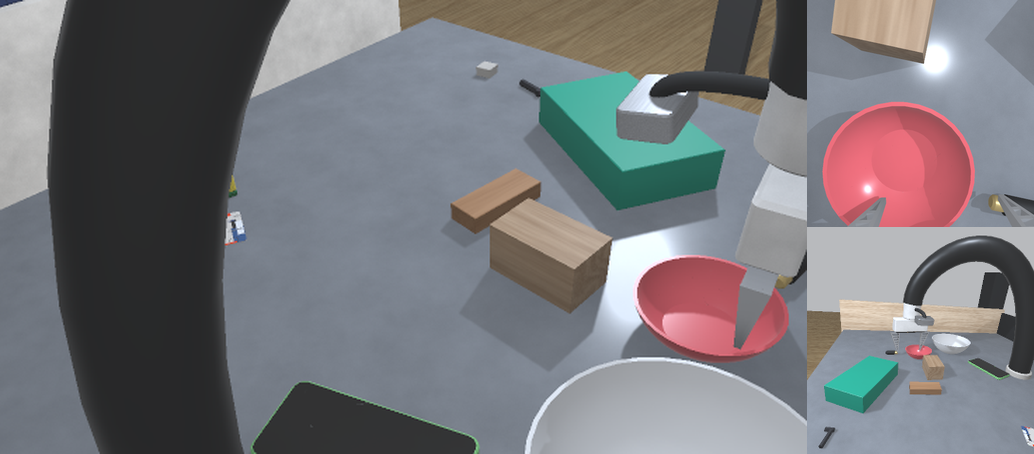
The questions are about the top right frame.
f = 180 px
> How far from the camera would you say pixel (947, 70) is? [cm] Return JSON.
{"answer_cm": 15.8}
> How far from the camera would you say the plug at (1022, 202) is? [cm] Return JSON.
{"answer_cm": 15.9}
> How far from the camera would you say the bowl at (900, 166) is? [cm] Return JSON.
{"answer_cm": 16.7}
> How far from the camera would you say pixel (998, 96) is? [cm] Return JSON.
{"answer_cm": 15.9}
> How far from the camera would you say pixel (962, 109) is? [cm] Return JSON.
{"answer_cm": 16.2}
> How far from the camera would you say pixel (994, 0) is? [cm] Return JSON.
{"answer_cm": 14.8}
